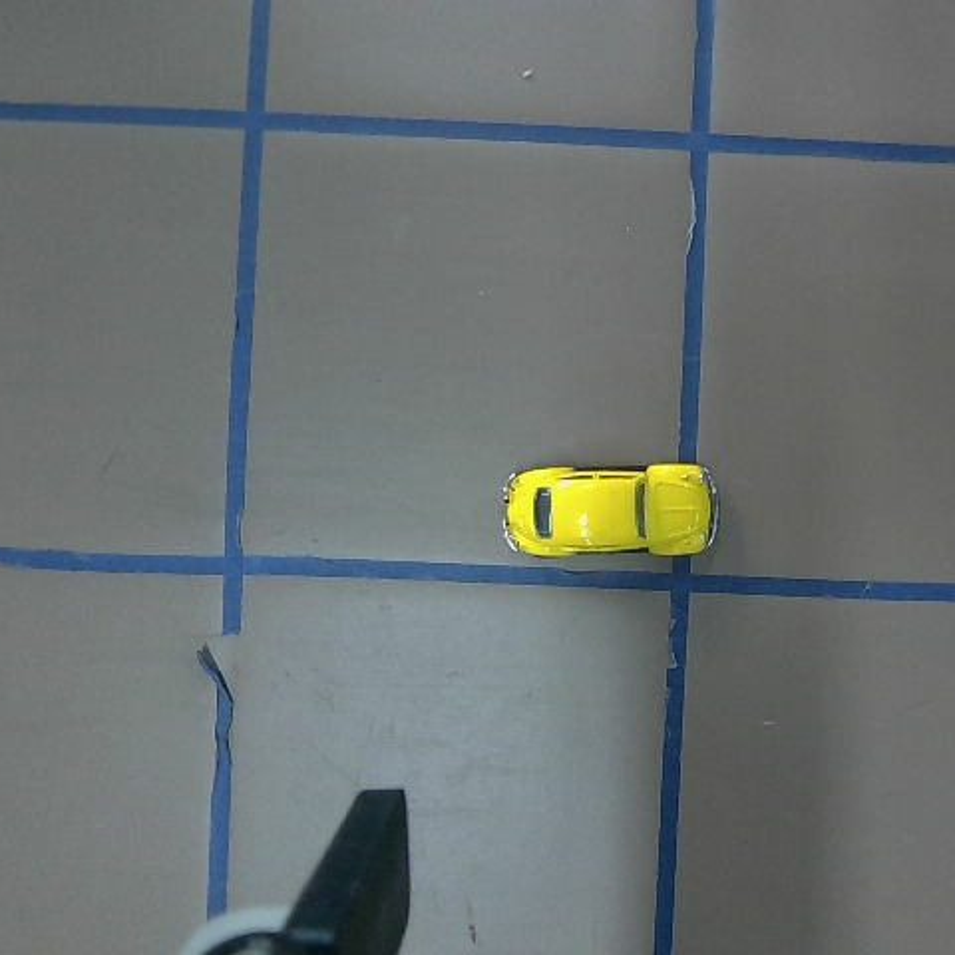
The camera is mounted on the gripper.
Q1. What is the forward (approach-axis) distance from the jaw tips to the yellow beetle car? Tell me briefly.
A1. 12.1in in the pointing direction.

